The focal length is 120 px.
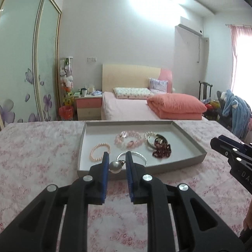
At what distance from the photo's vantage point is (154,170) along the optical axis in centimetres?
23.2

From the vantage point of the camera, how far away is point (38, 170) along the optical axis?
20.5 cm

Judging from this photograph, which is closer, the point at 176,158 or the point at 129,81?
the point at 176,158

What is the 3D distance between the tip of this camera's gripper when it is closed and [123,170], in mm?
95

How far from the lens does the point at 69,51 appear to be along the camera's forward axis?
170.2cm

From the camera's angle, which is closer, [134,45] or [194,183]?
[194,183]

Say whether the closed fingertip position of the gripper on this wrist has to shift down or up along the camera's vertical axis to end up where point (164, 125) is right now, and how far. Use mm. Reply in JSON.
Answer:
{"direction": "up", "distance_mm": 39}

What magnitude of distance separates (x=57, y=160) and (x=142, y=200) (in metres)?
0.26

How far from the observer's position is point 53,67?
1.62 meters

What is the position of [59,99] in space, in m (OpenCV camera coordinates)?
(-1.275, -0.511, 1.995)

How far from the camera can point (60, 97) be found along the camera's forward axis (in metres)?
1.97

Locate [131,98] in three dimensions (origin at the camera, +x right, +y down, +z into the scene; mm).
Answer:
(95, -443, 1880)

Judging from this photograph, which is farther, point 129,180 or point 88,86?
point 88,86

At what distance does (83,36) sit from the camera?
5.364 ft

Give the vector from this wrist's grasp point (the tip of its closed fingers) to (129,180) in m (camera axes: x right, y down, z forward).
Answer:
(0.013, 0.004, -0.051)

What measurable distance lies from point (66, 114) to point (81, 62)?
99.8 cm

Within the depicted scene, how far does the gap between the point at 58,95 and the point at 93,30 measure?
141.4cm

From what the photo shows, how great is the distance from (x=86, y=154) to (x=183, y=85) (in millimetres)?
2900

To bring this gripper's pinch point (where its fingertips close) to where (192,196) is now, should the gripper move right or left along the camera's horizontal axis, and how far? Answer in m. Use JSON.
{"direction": "right", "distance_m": 0.051}

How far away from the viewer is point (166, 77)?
228.1 centimetres

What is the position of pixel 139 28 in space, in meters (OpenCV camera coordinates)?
(0.317, -1.918, 1.778)

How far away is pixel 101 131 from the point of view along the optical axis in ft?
1.25

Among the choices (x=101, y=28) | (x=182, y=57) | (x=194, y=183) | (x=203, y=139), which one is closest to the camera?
(x=194, y=183)

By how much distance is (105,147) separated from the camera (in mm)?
314

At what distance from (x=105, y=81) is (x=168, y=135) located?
1.95m

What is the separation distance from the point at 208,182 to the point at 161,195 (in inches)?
10.24

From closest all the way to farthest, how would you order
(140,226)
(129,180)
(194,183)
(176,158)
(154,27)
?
(129,180) < (140,226) < (194,183) < (176,158) < (154,27)
